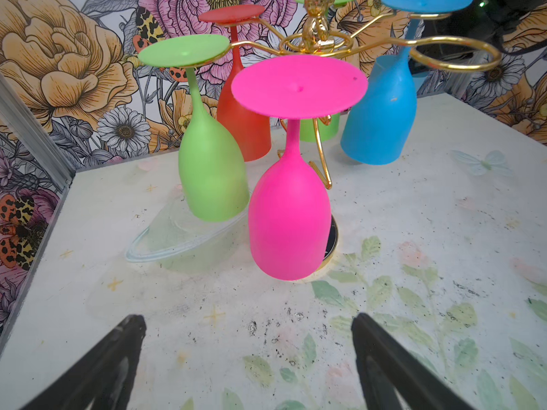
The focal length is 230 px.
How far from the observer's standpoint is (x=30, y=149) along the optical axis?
0.480m

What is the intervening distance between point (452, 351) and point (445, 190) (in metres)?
0.294

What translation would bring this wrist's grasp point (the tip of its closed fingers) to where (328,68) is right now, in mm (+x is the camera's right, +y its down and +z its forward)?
(45, -126, 49)

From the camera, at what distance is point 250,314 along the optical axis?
0.347m

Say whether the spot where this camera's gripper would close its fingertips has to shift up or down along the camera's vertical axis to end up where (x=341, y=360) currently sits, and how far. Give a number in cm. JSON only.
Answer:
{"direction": "down", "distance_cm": 14.0}

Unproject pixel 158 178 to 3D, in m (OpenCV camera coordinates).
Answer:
(-0.282, -0.060, 0.533)

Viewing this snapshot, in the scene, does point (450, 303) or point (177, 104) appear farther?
point (177, 104)

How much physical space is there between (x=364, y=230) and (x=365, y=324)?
1.216ft

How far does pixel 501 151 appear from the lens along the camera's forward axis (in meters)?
0.584

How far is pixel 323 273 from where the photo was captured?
390 millimetres

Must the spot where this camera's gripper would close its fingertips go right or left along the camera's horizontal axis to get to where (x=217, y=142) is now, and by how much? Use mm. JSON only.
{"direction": "left", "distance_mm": 47}

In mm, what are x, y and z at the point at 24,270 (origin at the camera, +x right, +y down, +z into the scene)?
(-505, 126, 416)

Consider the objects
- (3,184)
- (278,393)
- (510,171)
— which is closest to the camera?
(278,393)

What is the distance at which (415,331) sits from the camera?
1.123 feet

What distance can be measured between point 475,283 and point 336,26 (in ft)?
1.864

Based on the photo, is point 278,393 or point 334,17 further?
point 334,17

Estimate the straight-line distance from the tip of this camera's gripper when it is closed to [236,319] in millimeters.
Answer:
275

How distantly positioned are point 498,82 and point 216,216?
89.1 centimetres

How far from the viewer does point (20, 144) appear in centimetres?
45.7

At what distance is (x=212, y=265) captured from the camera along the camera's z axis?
39.4cm

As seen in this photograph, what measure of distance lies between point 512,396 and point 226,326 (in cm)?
34.4

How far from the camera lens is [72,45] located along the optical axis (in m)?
0.419

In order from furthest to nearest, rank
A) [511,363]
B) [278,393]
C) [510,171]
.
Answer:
[510,171], [511,363], [278,393]

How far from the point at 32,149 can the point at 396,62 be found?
2.428ft

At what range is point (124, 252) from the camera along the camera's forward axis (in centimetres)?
40.7

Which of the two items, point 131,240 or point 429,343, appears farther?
point 131,240

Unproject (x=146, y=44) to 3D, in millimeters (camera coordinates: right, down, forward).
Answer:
(-275, -326, 462)
